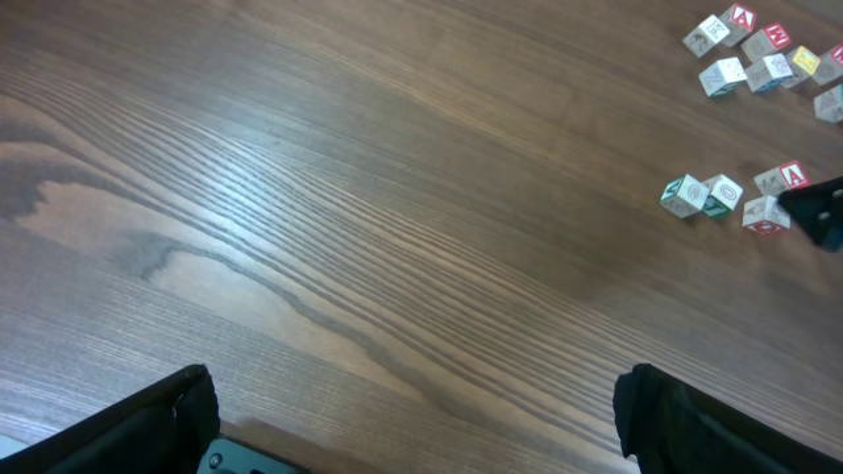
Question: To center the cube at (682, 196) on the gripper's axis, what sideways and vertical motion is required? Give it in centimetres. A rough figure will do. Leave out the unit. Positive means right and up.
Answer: [27, -8]

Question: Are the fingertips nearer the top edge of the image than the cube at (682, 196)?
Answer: no

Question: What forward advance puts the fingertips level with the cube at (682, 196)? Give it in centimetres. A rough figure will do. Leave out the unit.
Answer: 34

